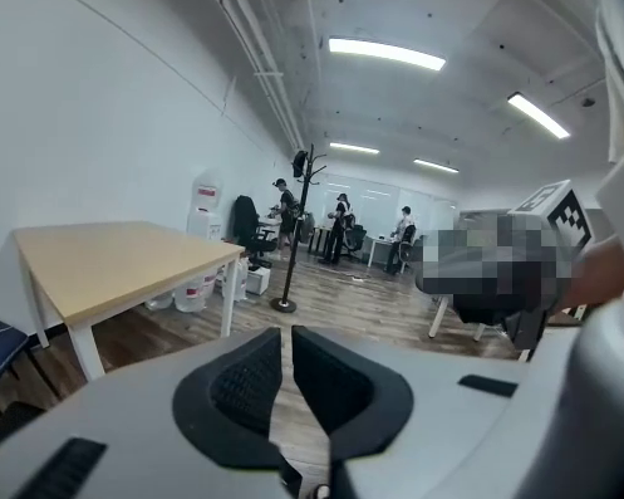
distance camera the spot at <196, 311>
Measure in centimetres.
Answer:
148.9cm
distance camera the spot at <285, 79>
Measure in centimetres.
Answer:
258.0cm
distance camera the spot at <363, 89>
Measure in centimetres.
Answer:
299.1cm
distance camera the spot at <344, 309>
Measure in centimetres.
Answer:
229.2cm
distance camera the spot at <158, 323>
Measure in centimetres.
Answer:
116.7cm
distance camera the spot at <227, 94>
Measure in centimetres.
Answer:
180.4cm
